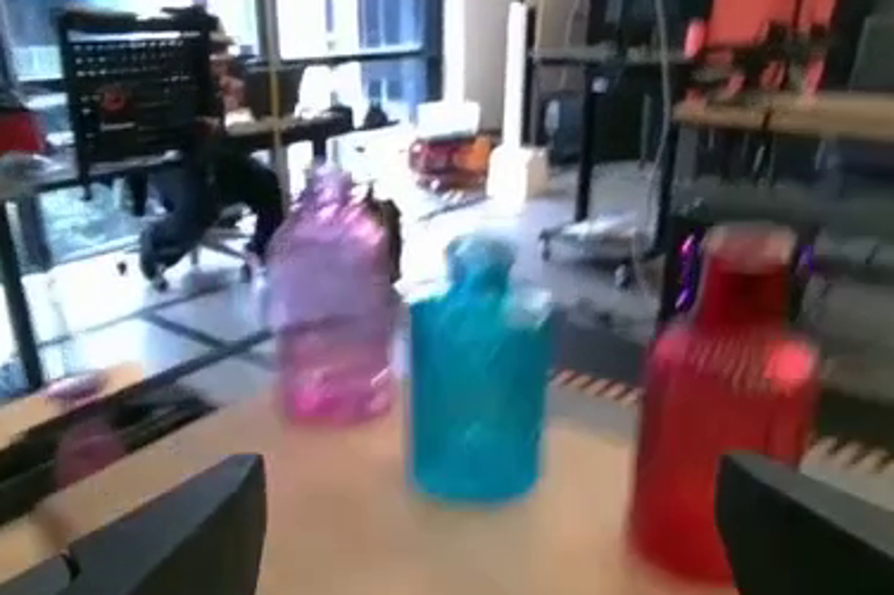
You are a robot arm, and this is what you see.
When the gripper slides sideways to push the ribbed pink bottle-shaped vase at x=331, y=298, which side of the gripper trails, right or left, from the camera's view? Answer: Right
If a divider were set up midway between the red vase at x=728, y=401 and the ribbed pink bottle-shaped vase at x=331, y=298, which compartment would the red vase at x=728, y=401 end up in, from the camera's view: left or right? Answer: Right
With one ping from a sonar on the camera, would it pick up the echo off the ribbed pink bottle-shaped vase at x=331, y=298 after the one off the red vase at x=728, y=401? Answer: Yes
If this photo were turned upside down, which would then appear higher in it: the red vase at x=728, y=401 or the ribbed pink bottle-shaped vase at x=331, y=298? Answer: The red vase
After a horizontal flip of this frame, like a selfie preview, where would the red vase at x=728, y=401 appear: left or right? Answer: Left
